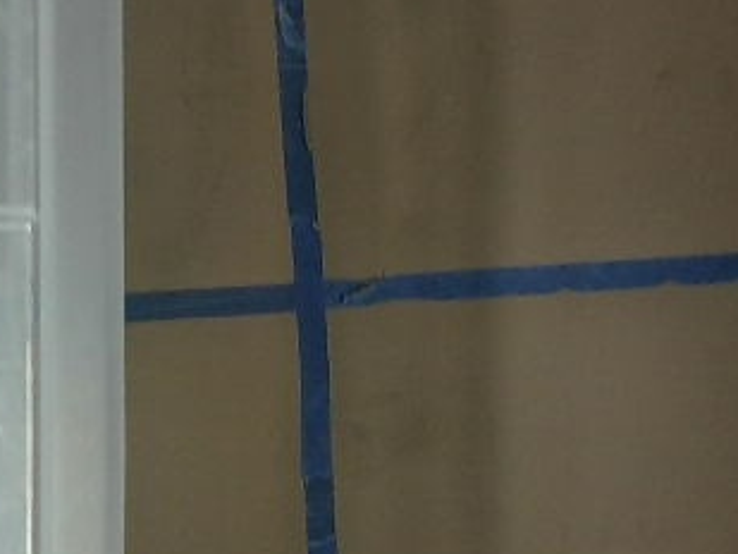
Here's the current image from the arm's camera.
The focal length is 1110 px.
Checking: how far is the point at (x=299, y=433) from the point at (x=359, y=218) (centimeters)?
7.6 centimeters

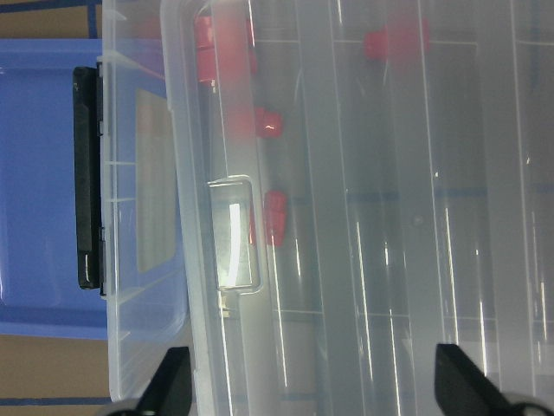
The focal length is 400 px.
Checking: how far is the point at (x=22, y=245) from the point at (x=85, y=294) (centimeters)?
9.3 centimeters

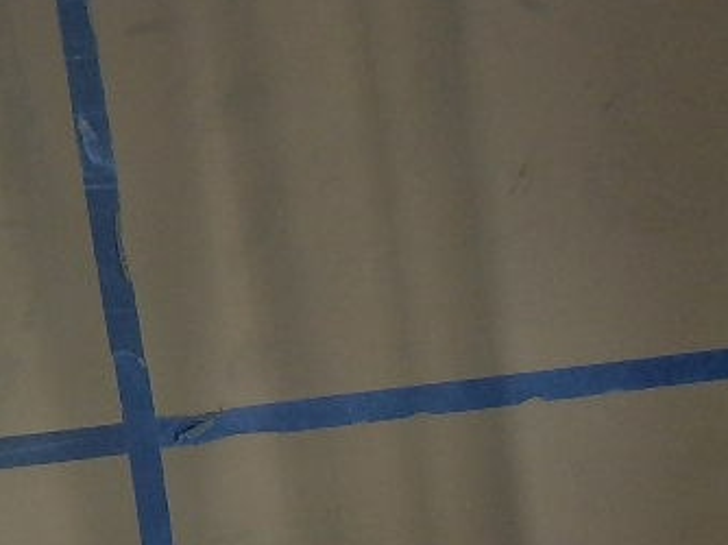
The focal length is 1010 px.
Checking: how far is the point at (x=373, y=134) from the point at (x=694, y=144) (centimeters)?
9.7 centimeters

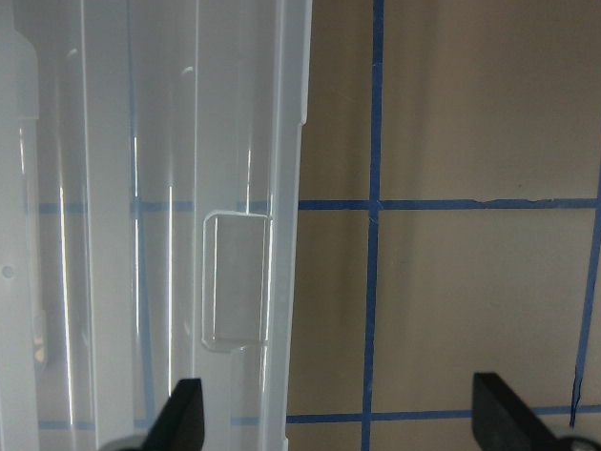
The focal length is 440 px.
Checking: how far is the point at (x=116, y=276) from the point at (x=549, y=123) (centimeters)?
46.5 centimeters

